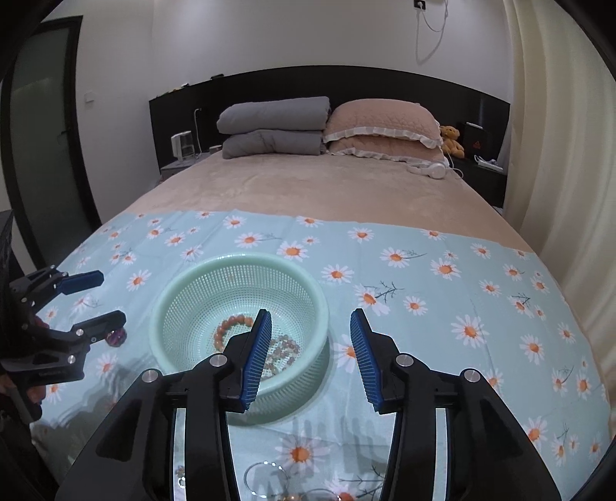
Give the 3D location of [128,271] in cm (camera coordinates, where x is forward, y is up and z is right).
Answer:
(41.3, -3.3, -39.5)

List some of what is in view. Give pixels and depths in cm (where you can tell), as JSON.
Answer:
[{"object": "beige bed", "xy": [327, 185], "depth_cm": 77.7}, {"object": "orange bead bracelet", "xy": [231, 323]}, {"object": "pale grey-pink bead necklace", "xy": [285, 347]}, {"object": "teddy bear", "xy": [451, 140], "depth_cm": 124.2}, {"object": "daisy cloth", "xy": [424, 278], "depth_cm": 38.9}, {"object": "red-purple bead", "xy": [116, 336], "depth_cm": 26.9}]

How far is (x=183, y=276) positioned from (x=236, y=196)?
1.595ft

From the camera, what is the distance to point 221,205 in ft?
2.19

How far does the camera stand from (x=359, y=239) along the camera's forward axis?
0.49 metres

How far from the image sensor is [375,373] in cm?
7.3

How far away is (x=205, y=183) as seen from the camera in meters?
0.88

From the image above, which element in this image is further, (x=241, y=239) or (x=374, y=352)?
(x=241, y=239)

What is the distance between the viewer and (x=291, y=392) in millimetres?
240

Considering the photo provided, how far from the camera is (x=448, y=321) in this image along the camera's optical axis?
1.003 feet

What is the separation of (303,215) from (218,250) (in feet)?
0.76

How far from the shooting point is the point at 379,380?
0.07 meters

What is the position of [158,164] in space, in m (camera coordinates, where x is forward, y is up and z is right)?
(1.855, 0.898, -1.463)

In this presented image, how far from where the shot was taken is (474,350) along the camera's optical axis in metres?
0.26

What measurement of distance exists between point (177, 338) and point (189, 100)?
2025 millimetres

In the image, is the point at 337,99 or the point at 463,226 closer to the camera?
the point at 463,226

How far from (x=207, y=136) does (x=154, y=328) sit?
6.149ft

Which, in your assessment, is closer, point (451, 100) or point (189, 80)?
point (451, 100)
